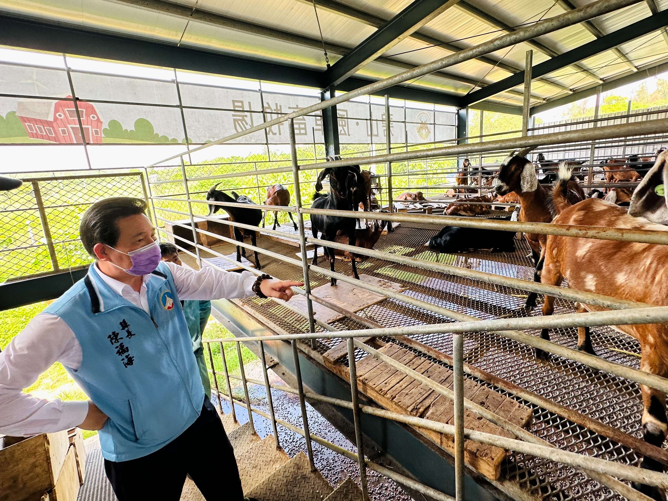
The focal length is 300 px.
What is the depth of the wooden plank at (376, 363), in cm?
214.1
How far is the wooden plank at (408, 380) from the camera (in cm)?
189.6
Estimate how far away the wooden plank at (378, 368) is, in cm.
202.7
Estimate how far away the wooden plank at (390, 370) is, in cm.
200.2
